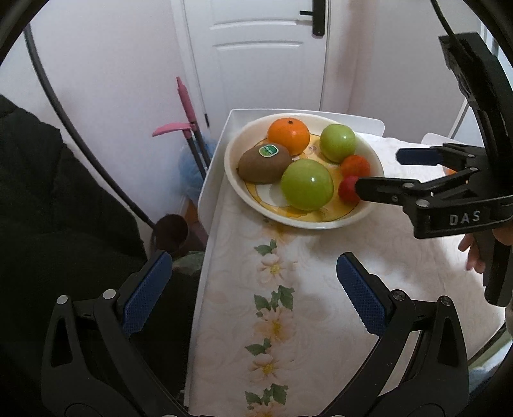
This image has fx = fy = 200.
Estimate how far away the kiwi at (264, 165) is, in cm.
22.9
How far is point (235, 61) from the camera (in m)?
0.920
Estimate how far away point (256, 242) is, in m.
0.197
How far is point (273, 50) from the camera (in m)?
0.851
